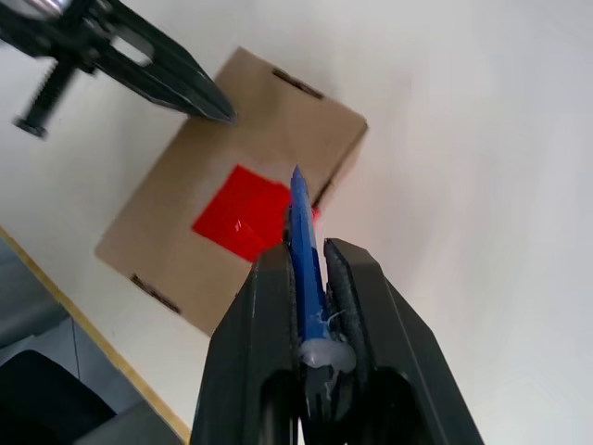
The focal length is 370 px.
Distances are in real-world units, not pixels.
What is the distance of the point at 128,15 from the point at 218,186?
9.0cm

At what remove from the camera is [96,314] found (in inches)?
9.92

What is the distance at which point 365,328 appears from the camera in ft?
0.197

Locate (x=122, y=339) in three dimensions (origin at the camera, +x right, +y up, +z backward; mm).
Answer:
(-114, -82, -248)

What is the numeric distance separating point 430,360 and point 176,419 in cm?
22.9

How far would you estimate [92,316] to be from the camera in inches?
9.89

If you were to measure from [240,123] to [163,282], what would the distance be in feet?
0.307

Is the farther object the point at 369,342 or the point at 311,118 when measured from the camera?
the point at 311,118

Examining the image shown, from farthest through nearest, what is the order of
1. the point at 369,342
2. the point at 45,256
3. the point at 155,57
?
the point at 45,256
the point at 155,57
the point at 369,342

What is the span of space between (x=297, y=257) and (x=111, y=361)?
0.721ft

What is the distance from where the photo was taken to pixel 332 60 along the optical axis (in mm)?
275

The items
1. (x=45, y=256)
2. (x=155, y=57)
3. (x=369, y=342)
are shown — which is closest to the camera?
(x=369, y=342)

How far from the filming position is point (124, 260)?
18.8 cm

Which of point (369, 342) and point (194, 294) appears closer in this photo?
point (369, 342)

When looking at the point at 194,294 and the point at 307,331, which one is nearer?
the point at 307,331

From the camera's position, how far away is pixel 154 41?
17.5cm

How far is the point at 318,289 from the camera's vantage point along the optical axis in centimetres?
7.3

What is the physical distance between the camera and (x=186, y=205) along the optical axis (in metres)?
0.191

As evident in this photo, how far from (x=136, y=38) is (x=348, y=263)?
164mm

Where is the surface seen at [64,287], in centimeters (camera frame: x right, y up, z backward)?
(-16.1, -4.9, -25.8)

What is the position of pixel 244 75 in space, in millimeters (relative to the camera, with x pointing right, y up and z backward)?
(-26, 82, -208)

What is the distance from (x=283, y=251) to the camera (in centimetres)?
8.3

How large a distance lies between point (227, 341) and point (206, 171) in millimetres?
146
